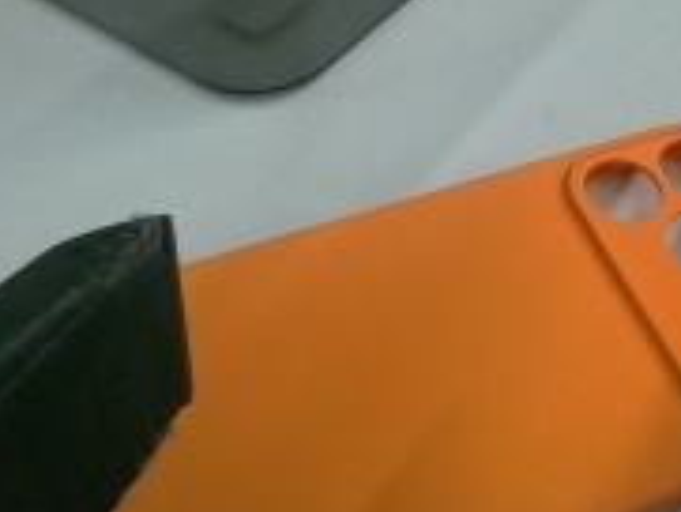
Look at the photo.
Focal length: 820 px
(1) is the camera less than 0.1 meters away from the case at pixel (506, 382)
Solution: no
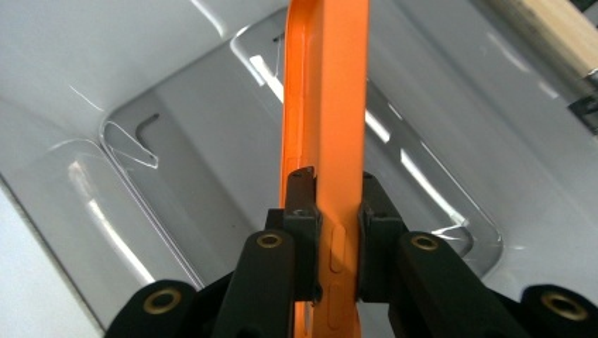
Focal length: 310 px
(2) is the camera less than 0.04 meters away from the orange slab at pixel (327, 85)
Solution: no
